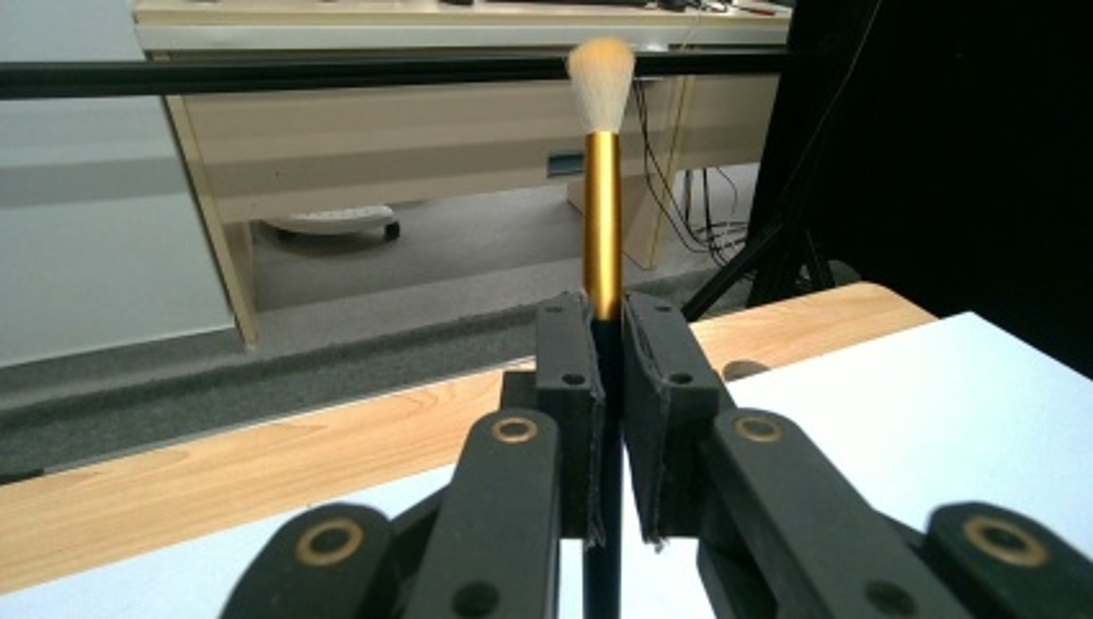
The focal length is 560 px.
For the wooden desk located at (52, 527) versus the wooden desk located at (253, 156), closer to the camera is the wooden desk located at (52, 527).
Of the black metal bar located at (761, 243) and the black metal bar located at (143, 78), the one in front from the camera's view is the black metal bar located at (143, 78).
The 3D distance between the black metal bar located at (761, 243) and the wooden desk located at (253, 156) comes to 122cm.
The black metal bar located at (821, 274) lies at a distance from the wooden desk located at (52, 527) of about 153cm.
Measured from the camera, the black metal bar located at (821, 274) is 145cm away.
